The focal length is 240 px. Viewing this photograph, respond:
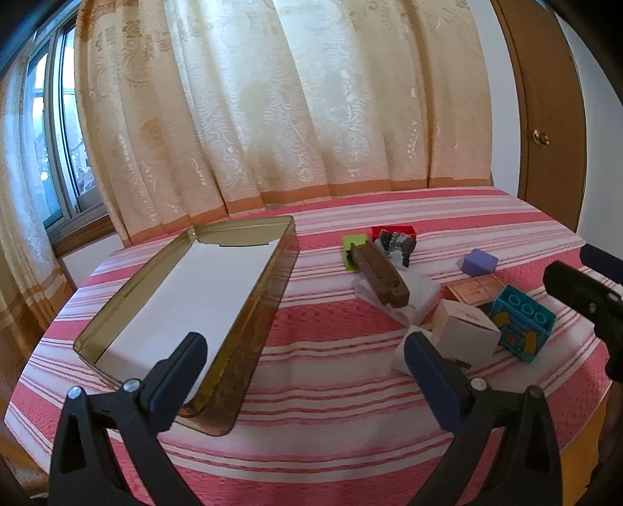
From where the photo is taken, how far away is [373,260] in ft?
0.760

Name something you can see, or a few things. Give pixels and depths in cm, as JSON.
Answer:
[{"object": "long gold metal tin", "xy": [249, 310], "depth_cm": 18.6}]

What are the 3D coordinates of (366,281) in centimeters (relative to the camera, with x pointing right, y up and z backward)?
(6.1, -1.4, -23.0)

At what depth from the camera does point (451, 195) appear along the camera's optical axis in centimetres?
48.1

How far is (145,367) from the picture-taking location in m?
0.186

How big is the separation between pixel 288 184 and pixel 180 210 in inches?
10.78

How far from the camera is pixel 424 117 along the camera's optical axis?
0.432 meters

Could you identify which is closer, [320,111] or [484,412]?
[484,412]

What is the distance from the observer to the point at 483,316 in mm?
137

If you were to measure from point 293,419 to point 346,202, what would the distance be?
0.453 metres

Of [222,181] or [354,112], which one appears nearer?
[354,112]

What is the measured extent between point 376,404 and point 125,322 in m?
0.300

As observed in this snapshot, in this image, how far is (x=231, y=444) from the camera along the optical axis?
0.421 ft

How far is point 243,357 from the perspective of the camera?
171 millimetres

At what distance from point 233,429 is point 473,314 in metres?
0.195

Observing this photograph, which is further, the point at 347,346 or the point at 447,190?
the point at 447,190

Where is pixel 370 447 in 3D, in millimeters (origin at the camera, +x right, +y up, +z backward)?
(42, -116, -116)

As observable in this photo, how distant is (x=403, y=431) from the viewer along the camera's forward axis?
12.0 cm
